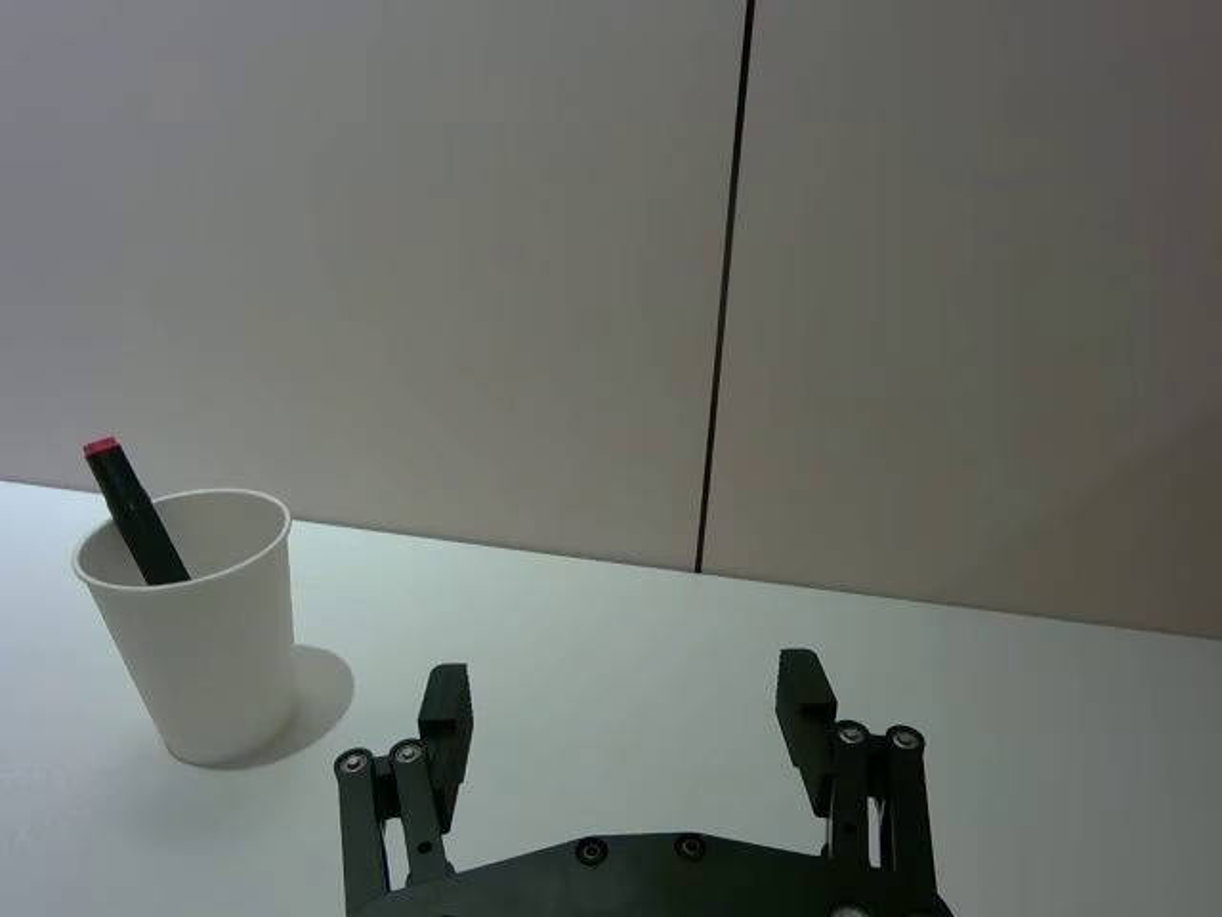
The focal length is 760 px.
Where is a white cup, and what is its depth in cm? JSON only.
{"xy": [205, 640], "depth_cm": 32.4}
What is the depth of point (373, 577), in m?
0.511
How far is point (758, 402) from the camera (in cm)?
47.0
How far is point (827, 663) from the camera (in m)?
0.447
